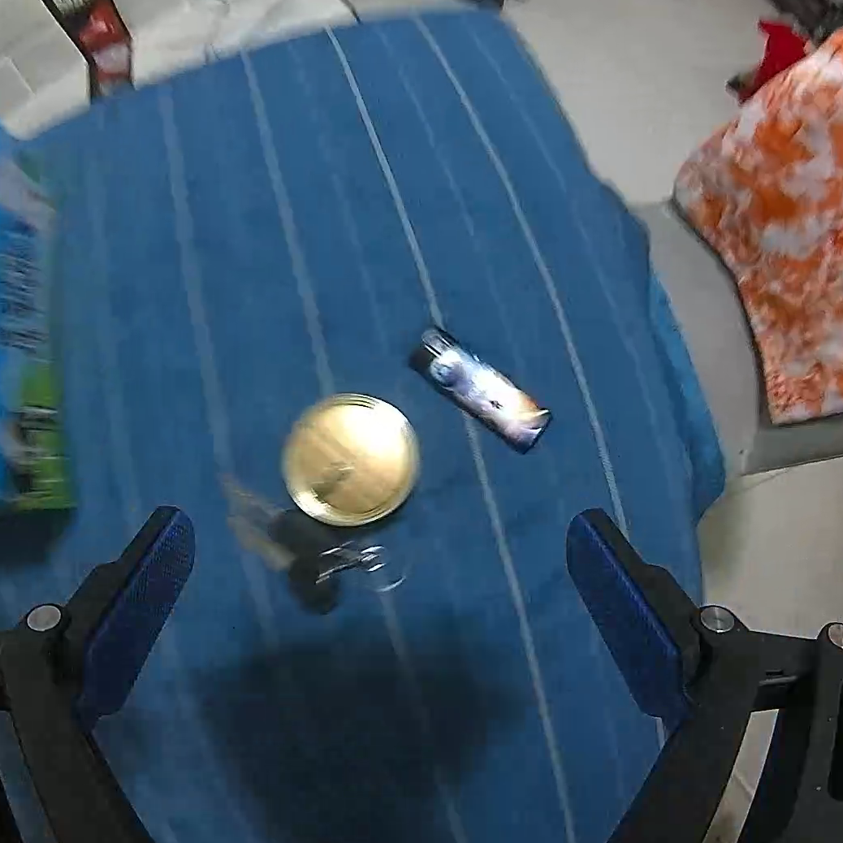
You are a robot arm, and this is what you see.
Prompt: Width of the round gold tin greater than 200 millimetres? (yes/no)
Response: No

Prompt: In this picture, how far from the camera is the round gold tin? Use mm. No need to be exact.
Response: 239 millimetres

